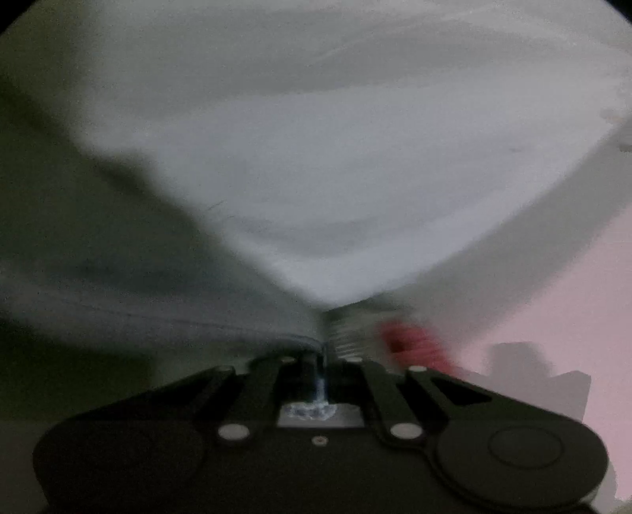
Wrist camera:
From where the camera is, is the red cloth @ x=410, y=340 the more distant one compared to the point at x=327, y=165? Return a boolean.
true

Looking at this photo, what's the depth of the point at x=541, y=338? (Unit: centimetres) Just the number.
45.4

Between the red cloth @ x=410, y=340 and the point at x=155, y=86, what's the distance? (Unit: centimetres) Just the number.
46.7

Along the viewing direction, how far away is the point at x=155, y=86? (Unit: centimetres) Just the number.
21.7

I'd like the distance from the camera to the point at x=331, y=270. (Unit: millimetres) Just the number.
472

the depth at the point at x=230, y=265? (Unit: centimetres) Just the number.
33.6

